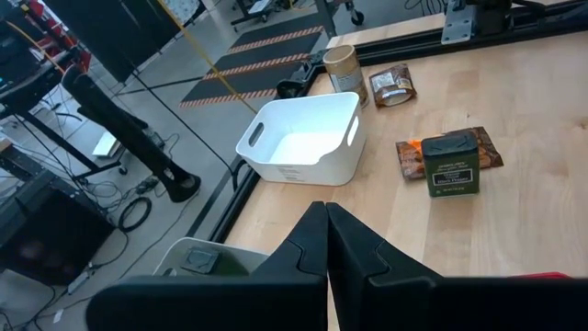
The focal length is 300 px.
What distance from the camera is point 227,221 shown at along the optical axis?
0.496m

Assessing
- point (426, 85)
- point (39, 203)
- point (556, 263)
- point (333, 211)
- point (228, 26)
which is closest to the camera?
point (333, 211)

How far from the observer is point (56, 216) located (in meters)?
1.923

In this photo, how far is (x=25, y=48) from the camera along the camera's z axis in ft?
8.038

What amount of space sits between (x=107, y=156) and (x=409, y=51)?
2.959 m

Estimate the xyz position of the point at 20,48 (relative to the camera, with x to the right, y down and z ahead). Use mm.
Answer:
(-2265, -987, 2425)

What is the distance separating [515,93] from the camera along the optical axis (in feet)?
1.479

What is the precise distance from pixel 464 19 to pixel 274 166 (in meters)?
0.487

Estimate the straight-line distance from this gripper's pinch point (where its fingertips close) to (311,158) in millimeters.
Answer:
423

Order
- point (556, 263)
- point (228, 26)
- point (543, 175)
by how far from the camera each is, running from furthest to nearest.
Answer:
1. point (228, 26)
2. point (543, 175)
3. point (556, 263)

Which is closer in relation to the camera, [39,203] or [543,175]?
[543,175]

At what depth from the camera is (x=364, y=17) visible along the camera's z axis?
281.6 centimetres

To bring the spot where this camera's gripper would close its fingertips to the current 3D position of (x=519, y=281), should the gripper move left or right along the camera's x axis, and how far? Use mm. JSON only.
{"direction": "right", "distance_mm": 16}

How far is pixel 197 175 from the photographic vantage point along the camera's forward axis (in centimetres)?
222.7

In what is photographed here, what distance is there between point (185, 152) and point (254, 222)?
2.257m

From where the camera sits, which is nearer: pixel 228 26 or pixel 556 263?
pixel 556 263

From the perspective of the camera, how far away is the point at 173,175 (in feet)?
6.948

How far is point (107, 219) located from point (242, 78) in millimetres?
1782

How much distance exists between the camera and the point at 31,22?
8.817 feet

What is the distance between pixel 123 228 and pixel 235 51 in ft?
8.286

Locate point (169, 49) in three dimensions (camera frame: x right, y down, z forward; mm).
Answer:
(-2231, -2097, 5204)

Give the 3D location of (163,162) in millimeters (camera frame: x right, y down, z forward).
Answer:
(-897, -41, 1999)

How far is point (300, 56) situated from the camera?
2.808m

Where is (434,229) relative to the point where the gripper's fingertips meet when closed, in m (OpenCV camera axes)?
(0.158, 0.055, 0.252)

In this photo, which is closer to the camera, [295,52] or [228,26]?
[295,52]

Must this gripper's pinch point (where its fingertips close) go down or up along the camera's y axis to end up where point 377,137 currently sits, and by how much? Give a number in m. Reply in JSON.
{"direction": "up", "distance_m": 0.072}

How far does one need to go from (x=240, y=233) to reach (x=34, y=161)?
240.1 centimetres
